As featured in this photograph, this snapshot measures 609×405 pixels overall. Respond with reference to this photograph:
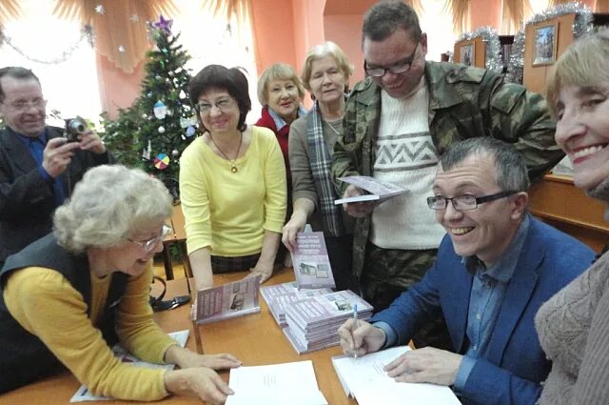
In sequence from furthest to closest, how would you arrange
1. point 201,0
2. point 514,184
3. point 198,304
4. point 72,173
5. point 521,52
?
point 201,0, point 521,52, point 72,173, point 198,304, point 514,184

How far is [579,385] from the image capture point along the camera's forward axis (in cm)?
55

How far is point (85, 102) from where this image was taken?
5.41 metres

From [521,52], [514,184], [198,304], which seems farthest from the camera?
[521,52]

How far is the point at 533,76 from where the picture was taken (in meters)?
3.32

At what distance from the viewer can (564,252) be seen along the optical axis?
1097 millimetres

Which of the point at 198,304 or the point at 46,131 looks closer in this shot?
the point at 198,304

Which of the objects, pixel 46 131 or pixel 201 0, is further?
pixel 201 0

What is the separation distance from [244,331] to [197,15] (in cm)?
513

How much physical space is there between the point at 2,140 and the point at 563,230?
364cm

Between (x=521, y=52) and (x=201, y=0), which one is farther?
(x=201, y=0)

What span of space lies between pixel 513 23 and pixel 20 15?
673 cm

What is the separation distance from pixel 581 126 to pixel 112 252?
116 centimetres

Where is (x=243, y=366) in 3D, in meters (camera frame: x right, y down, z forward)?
(-0.18, 0.47, 1.27)

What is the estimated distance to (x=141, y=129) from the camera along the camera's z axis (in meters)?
4.41

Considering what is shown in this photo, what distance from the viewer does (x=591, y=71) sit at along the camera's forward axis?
70cm

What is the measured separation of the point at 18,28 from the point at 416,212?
210 inches

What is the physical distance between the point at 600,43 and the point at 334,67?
147 cm

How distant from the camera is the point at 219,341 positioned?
1.44 metres

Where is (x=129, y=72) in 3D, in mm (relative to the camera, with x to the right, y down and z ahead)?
(-2165, -1605, 5500)

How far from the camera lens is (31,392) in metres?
1.29

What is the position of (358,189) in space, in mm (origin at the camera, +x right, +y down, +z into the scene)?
(198, -49, 1633)

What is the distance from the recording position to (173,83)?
4.35 meters
